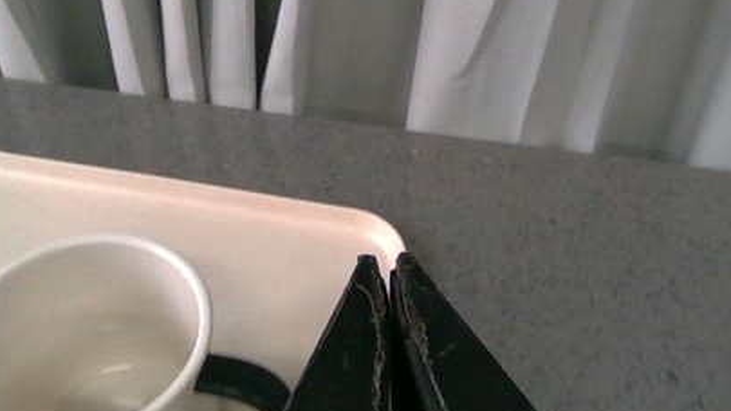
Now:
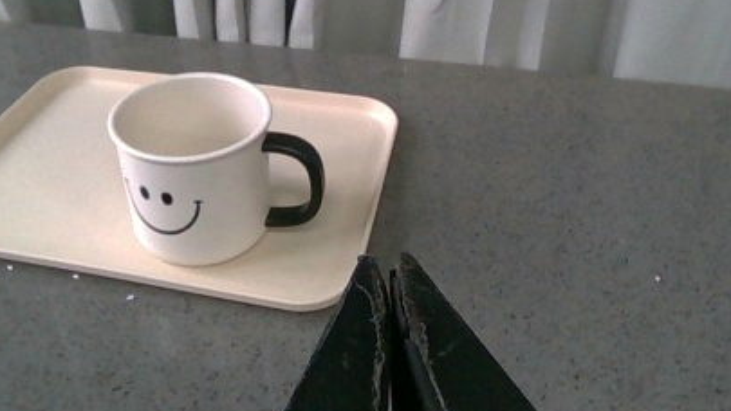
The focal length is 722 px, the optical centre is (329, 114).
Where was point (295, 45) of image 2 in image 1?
[269, 109]
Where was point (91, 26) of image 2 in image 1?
[6, 73]
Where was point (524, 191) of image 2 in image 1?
[591, 376]
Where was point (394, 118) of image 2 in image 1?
[399, 242]
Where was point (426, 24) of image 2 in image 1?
[445, 92]
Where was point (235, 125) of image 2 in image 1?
[163, 310]
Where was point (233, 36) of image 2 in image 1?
[189, 95]
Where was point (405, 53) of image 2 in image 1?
[414, 124]
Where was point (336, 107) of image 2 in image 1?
[322, 217]
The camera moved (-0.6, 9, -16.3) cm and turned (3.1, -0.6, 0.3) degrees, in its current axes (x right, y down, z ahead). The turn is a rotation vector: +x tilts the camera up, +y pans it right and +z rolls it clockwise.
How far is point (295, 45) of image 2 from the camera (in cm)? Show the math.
Match in image 1: (269, 109)
Lens distortion: small
With the camera's turn undone = (269, 109) rotated by (-3.1, 0.6, -0.3) degrees = (277, 148)
Shift in y = 148 − 45 = 103 px
Pixels from centre = 148 − 114 = 34 px
Depth = (focal length × move down − pixels from centre × move ahead) / shift = (722 × 9 − 34 × (-16.3)) / 103 = (6498 − (-554.2)) / 103 = 7052.2 / 103 = 68.5 cm
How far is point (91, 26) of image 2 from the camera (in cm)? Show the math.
Match in image 1: (6, 73)
Lens distortion: small
With the camera's turn undone = (6, 73) rotated by (-3.1, 0.6, -0.3) degrees = (15, 114)
Shift in y = 114 − 26 = 88 px
Pixels from centre = 114 − 114 = 0 px
Depth = (focal length × move down − pixels from centre × move ahead) / shift = (722 × 9 − 0 × (-16.3)) / 88 = (6498 − 0) / 88 = 6498 / 88 = 73.8 cm
